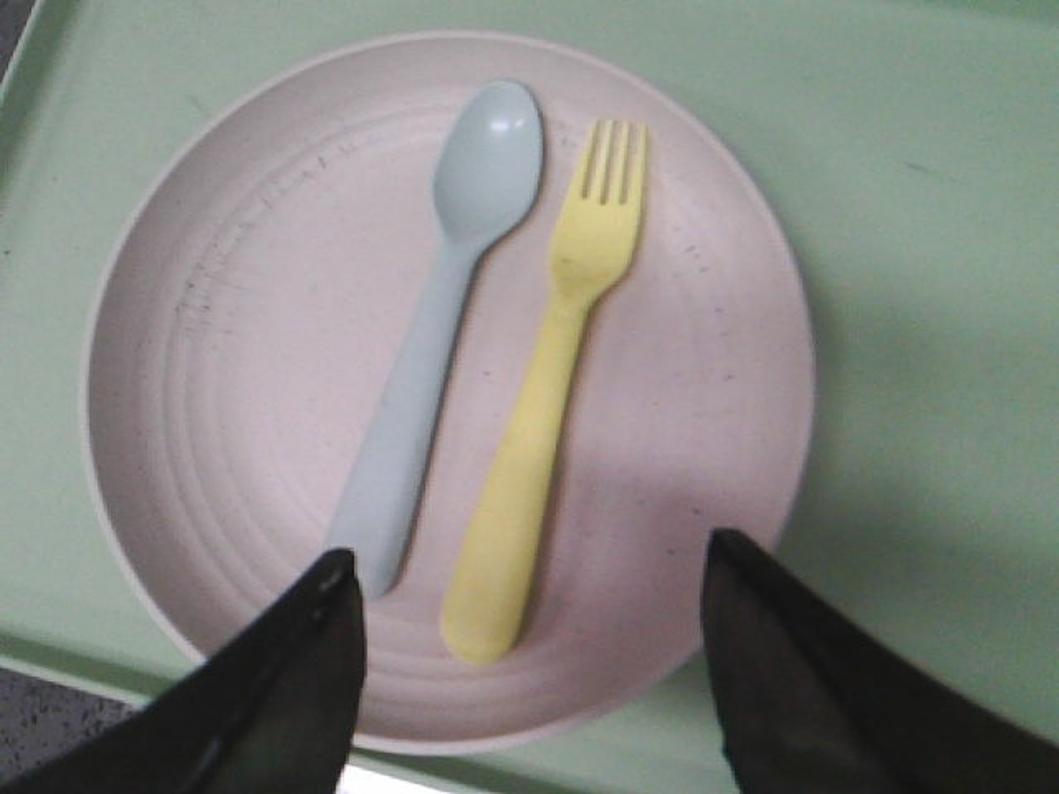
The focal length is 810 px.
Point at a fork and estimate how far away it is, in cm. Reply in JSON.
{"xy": [598, 230], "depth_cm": 25.0}
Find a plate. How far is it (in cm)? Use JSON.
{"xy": [258, 288], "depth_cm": 25.4}
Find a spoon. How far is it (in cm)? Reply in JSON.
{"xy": [487, 177], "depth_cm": 25.0}
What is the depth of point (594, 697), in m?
0.20
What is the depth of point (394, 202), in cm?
25.9
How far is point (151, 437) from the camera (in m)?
0.23
